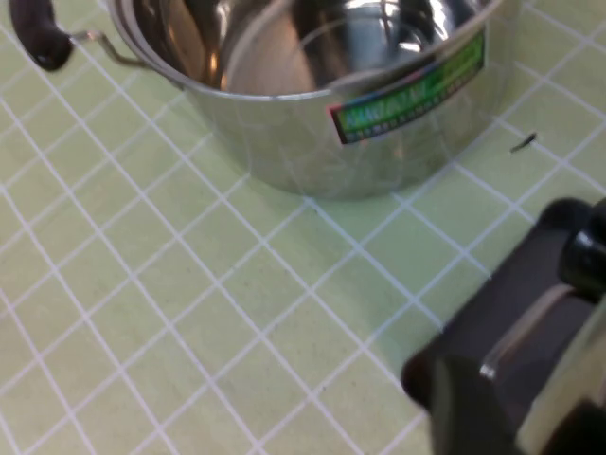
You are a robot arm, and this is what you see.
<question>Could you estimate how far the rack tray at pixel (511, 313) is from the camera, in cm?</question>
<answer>Maybe 31.0 cm.</answer>
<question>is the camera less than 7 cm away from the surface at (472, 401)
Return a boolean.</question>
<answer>false</answer>
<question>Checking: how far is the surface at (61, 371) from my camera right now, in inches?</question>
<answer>About 14.2 in from the camera.</answer>
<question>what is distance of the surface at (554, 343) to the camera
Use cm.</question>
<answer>Somewhere near 29.9 cm.</answer>
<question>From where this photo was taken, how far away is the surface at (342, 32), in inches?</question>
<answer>It's about 16.0 in away.</answer>
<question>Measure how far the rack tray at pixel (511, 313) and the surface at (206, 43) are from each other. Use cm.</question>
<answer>Estimated: 26.1 cm.</answer>
